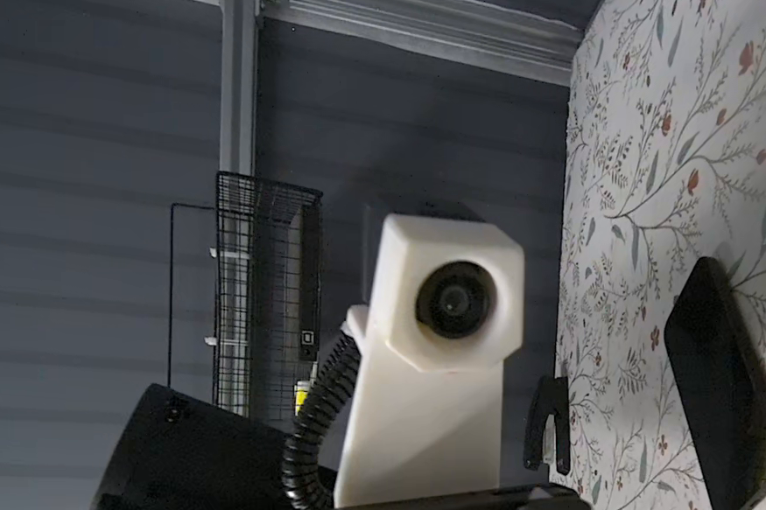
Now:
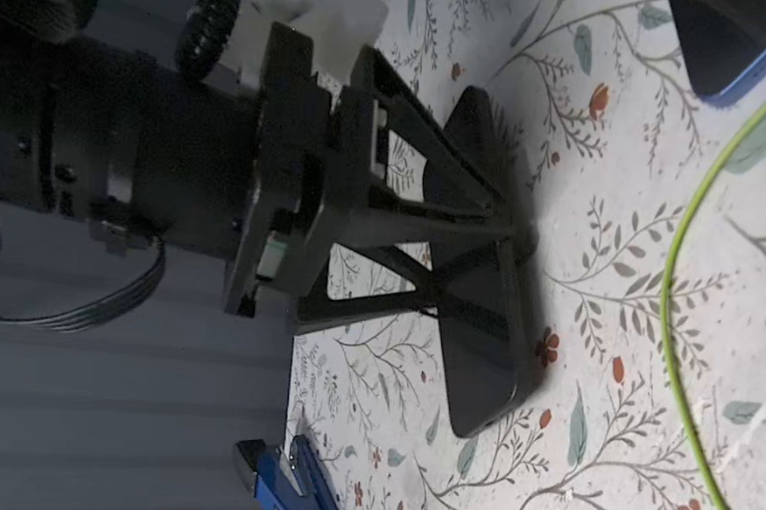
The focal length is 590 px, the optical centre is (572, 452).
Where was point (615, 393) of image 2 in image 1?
out of view
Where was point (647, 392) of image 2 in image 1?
out of view
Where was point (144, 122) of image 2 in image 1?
moved
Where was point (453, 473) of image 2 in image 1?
out of view
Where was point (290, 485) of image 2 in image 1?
out of view
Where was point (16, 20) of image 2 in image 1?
moved
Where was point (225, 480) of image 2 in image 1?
out of view
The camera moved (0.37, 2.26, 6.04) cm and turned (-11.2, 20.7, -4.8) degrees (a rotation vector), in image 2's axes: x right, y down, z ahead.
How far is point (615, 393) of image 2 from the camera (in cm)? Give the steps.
Same point in image 1: out of view, so can't triangulate
Depth by eye ≈ 22.2 cm
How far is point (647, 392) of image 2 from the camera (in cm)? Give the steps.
Same point in image 1: out of view, so can't triangulate
Depth by eye ≈ 21.0 cm
